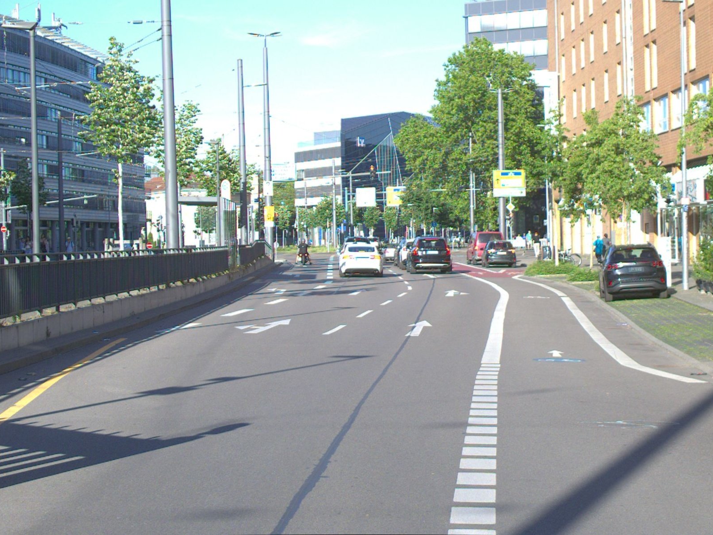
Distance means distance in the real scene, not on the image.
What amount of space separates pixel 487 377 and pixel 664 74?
5778 cm

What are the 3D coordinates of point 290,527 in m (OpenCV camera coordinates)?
(-0.36, 1.43, 8.45)

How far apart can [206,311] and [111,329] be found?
379 inches

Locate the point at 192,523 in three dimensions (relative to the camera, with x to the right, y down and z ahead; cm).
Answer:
(-92, 142, 853)

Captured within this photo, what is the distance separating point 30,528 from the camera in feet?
27.4

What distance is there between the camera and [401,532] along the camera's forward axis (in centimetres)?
839

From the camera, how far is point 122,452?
1141 centimetres

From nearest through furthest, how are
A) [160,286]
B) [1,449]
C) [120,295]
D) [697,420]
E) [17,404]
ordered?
[1,449] → [697,420] → [17,404] → [120,295] → [160,286]

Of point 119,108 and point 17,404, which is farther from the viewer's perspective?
point 119,108

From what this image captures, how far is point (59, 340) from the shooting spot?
23.1m

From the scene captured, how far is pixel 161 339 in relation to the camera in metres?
25.9

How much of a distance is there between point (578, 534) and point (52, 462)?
4273 mm

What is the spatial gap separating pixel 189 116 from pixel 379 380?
24.1 m

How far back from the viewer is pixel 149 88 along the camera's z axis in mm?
35517

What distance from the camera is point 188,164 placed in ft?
135

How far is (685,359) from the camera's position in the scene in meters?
22.5

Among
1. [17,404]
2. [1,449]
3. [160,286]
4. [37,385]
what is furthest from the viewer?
[160,286]

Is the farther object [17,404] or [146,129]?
[146,129]

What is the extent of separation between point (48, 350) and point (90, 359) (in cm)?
61

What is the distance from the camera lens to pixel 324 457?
11.2m

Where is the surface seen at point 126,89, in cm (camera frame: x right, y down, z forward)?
(-529, -407, 3515)

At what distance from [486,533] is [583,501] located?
127cm

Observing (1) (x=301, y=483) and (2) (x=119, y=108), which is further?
(2) (x=119, y=108)
